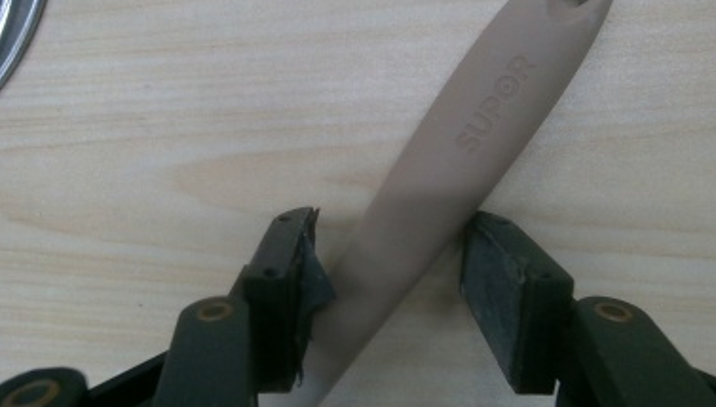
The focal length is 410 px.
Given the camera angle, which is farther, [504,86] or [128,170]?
[128,170]

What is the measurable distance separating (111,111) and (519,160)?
115 millimetres

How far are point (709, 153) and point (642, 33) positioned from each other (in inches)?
1.33

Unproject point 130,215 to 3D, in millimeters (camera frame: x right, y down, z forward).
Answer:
(-67, 4, 120)

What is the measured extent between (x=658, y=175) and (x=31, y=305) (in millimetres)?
184

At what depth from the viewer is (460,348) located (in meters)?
0.115

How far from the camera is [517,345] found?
2.78 inches

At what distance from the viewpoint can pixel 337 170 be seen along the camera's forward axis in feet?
0.365

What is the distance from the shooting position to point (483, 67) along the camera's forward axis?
0.270 feet

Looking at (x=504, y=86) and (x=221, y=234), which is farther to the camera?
(x=221, y=234)

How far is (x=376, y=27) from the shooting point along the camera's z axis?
0.107 m

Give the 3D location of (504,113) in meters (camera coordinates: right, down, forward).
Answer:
(0.029, -0.018, 0.082)

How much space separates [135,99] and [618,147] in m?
0.131

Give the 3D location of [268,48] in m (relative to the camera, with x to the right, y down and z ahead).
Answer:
(-0.024, -0.041, 0.111)

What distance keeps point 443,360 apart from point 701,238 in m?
0.073

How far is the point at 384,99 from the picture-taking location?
108 mm

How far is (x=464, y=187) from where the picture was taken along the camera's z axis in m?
0.086

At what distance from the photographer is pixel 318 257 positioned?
98mm

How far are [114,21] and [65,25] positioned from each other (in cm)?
1.5

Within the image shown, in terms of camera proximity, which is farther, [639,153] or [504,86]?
[639,153]

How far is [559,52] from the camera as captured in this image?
0.079m
